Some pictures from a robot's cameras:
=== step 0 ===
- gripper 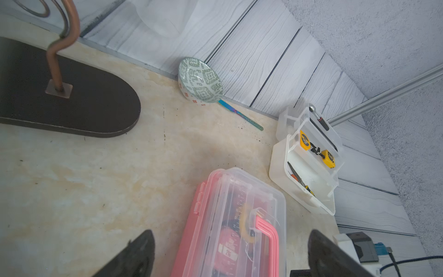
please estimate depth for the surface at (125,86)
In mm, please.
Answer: ~293 mm
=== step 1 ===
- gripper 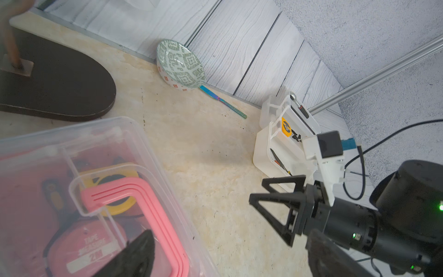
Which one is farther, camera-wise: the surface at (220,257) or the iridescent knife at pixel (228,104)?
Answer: the iridescent knife at pixel (228,104)
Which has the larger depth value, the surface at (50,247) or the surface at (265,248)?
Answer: the surface at (265,248)
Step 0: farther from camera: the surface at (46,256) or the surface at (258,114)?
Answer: the surface at (258,114)
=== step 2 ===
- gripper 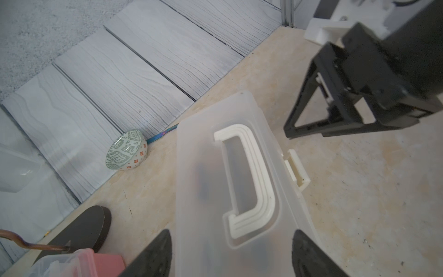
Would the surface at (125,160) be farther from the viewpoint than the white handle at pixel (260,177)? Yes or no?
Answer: yes
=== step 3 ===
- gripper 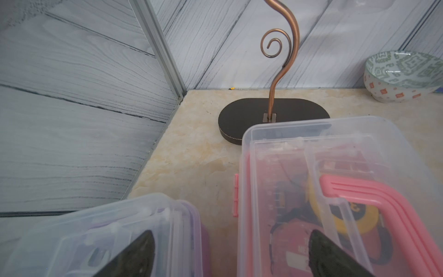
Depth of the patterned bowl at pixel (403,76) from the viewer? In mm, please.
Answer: ~296 mm
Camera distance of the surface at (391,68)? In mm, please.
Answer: ~303 mm
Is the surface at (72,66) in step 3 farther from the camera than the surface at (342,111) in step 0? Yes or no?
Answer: no
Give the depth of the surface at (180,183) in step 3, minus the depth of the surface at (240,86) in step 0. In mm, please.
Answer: -211 mm
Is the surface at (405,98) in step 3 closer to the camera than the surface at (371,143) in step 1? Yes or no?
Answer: yes
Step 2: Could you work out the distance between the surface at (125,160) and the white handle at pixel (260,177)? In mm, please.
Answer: ~374 mm
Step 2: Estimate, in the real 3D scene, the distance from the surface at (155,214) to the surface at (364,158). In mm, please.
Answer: ~402 mm
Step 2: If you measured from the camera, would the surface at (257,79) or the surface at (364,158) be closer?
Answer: the surface at (364,158)
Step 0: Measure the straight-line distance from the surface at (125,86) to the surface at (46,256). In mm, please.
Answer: ~256 mm
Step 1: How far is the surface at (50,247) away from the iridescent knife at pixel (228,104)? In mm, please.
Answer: ~461 mm
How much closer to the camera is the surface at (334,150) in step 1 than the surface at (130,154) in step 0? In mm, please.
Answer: 90 mm
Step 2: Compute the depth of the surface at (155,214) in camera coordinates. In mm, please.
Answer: ~329 mm
